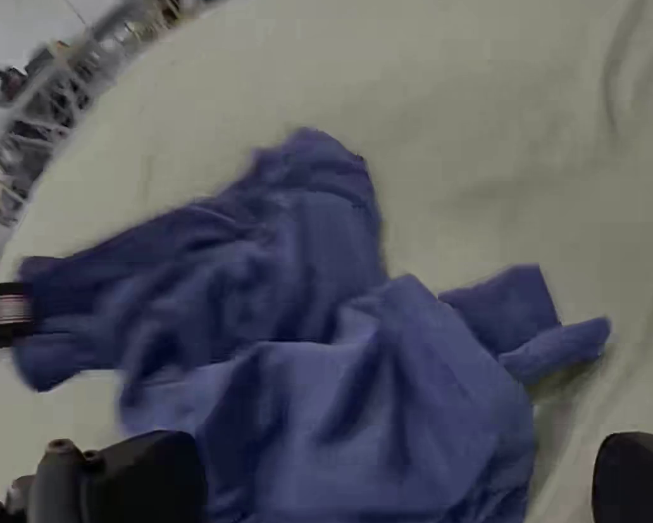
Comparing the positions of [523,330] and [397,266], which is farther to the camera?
[397,266]

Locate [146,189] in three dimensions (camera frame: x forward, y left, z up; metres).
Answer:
(0.402, 0.221, 0.085)

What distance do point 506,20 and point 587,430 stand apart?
35.5 centimetres

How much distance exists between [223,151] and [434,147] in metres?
0.224

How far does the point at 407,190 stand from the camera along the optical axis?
21.9 cm

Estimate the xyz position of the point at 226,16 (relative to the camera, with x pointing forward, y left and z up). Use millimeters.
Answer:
(745, 274, 595)

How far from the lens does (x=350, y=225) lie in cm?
22.7

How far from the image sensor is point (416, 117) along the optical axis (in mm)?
249

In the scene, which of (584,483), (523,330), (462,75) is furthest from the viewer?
(462,75)

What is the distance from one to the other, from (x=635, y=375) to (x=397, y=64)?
1.016 ft

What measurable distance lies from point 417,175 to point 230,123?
0.828 feet

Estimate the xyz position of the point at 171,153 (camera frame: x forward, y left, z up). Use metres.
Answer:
(0.416, 0.197, 0.131)

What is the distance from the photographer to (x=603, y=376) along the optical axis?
0.118 meters

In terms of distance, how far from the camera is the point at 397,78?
0.938 feet

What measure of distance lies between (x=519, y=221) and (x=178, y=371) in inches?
9.38

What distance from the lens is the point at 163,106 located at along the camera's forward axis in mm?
544

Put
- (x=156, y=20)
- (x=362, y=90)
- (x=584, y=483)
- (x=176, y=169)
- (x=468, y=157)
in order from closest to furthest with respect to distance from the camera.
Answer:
(x=584, y=483)
(x=468, y=157)
(x=362, y=90)
(x=176, y=169)
(x=156, y=20)

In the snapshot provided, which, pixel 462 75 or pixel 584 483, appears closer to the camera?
pixel 584 483

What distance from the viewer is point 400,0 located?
0.382m

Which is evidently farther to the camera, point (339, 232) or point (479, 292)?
point (339, 232)

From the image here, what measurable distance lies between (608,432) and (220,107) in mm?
480

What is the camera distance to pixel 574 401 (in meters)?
0.121

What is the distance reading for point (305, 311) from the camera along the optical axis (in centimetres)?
21.2
